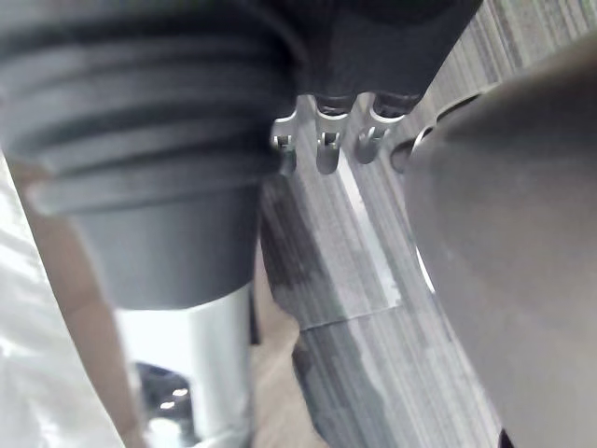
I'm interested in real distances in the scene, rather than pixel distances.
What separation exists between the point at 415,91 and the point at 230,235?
0.085m

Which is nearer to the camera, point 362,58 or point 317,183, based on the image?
point 362,58

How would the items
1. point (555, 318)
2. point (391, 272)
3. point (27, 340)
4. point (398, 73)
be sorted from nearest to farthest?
point (398, 73) → point (555, 318) → point (27, 340) → point (391, 272)

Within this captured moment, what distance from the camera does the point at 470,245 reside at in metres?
0.146

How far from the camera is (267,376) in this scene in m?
0.422

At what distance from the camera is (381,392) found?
663 millimetres

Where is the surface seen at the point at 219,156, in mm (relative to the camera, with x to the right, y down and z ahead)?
(-13, -14, 52)

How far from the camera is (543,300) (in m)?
0.119

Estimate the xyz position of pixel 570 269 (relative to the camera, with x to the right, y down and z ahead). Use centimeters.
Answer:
(10.6, 1.3, 10.7)

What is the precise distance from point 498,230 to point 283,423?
428 mm

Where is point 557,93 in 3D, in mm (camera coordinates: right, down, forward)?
(93, -49, 97)

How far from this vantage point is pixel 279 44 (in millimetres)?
54

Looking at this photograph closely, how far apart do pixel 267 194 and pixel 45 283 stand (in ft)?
1.587

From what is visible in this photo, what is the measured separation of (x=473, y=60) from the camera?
48.7 cm

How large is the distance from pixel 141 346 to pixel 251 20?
0.066m

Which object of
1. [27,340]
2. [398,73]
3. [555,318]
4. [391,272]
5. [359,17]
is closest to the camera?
[359,17]

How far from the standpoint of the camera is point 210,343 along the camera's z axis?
6.2 cm

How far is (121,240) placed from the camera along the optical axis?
0.174 ft

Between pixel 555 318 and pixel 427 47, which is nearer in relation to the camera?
pixel 427 47

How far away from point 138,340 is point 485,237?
0.487 feet

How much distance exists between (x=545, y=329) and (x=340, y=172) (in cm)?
51.3

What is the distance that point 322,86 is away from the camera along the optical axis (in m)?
0.083

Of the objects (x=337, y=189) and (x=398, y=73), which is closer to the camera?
(x=398, y=73)
